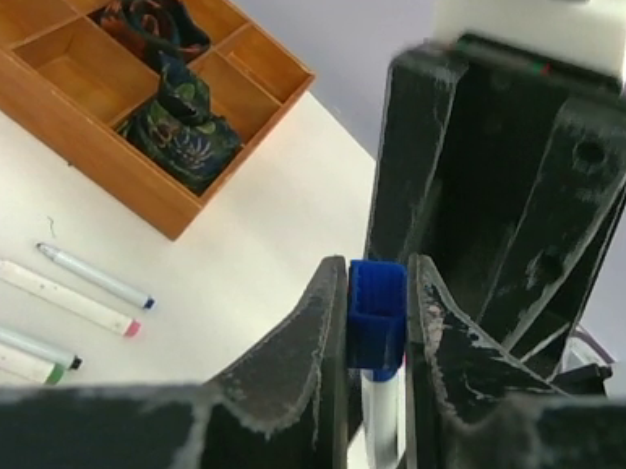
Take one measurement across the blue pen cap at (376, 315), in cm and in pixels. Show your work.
Real size ≈ 2.4 cm
Opposite edges: (374, 380), (379, 262)
Size in the image = √((379 - 374)² + (380 - 262)²) = 118 px
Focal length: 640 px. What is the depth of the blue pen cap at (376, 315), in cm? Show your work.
Depth = focal length × real size / size in the image = 640 × 2.4 / 118 = 13.0 cm
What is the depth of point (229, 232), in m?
0.535
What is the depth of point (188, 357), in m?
0.441
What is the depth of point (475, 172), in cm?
19.1
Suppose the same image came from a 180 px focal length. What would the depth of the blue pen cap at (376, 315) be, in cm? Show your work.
Depth = focal length × real size / size in the image = 180 × 2.4 / 118 = 3.7 cm
